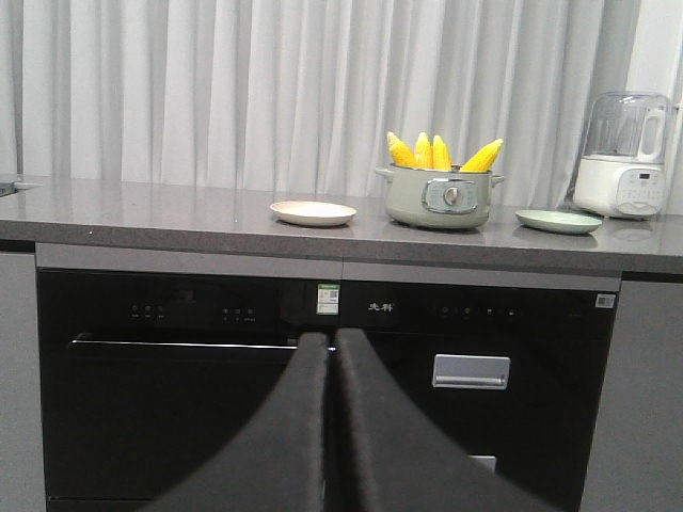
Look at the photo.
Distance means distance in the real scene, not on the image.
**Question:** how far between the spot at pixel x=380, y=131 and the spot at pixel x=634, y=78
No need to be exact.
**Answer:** 0.8 m.

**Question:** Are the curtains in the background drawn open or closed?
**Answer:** Drawn closed.

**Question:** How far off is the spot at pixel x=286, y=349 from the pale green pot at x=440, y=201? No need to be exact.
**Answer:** 0.4 m.

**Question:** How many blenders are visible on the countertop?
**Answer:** There is one blender on the countertop.

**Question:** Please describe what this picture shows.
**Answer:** The picture shows a kitchen counter with black built-in appliances beneath it, on which stand a pale green pot holding yellow corn, two shallow dishes and a white blender, with pale curtains behind.

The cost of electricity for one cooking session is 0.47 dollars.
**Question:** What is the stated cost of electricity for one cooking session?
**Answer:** 0.47 dollars.

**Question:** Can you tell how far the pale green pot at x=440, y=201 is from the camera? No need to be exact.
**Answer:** 1.1 m.

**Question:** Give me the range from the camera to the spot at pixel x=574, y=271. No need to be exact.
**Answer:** 1.1 m.

